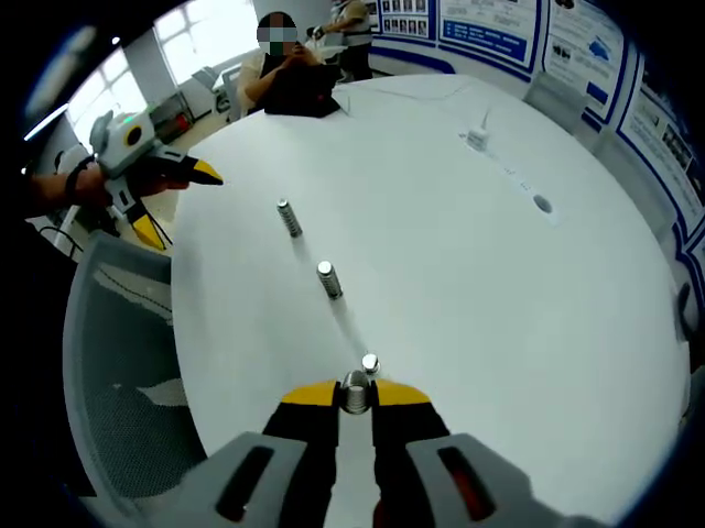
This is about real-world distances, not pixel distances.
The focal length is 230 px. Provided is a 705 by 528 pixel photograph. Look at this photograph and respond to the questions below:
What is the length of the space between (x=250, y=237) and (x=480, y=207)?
327 millimetres

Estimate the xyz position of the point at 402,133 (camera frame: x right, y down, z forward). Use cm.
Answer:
(9.0, -27.1, 38.8)

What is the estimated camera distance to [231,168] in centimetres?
39.0

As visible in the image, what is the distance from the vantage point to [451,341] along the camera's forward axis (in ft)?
0.694

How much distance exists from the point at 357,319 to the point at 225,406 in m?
0.180

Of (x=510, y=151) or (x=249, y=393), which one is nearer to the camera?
(x=249, y=393)

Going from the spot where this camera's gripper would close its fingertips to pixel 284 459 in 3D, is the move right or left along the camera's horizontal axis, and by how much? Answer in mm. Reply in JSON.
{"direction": "left", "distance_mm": 24}

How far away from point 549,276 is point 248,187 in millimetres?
483

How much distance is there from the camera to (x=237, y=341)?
0.228m

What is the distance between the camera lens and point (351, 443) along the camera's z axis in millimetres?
173

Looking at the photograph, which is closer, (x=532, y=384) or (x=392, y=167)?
(x=532, y=384)

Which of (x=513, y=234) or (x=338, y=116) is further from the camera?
(x=338, y=116)

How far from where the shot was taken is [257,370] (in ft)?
0.697

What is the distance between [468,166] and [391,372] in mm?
341

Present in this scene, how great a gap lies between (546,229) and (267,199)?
43.8 cm

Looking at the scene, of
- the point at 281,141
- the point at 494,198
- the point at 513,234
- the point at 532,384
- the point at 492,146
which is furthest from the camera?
the point at 281,141

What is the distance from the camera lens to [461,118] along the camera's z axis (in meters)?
0.424

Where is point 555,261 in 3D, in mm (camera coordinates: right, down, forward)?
(282, -16, 238)

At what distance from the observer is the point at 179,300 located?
0.259 meters

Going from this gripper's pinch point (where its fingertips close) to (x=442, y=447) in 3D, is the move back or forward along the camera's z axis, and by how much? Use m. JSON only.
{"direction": "back", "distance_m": 0.076}

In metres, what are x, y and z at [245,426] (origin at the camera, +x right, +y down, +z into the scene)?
(-0.117, 0.162, 0.183)

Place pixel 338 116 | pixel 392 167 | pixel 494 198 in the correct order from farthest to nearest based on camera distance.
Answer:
pixel 338 116 → pixel 392 167 → pixel 494 198

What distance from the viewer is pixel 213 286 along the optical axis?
0.264 metres

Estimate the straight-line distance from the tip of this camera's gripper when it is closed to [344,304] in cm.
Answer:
11.9

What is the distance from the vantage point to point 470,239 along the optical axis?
0.868 ft

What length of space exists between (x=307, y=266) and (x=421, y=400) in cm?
21.1

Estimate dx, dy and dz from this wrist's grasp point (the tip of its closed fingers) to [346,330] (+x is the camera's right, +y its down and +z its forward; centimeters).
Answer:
(-1.4, -0.4, 10.1)
